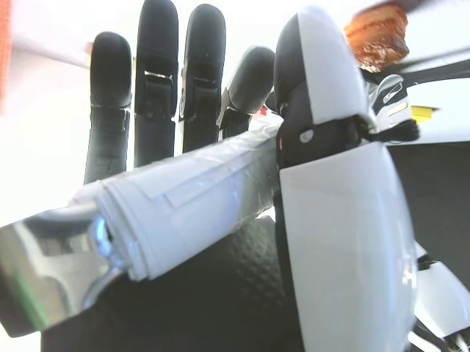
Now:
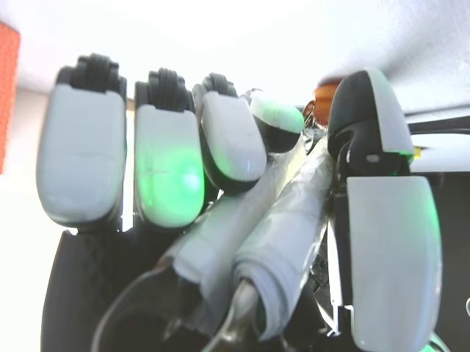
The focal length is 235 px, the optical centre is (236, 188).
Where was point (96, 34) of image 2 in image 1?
out of view
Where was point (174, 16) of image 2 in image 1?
out of view
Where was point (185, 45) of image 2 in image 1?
out of view
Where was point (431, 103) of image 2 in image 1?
[441, 44]
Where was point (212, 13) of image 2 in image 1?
out of view
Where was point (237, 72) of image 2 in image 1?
[234, 13]
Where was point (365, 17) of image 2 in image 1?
out of view
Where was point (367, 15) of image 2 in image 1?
out of view
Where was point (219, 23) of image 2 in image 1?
out of view
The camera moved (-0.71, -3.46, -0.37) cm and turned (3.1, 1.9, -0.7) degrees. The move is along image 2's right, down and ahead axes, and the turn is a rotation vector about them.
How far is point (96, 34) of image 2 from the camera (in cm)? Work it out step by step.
Same point in image 1: out of view, so can't triangulate
Depth ~ 15.9 cm
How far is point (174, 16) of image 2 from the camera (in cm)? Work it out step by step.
Same point in image 1: out of view, so can't triangulate
Depth ~ 13.8 cm
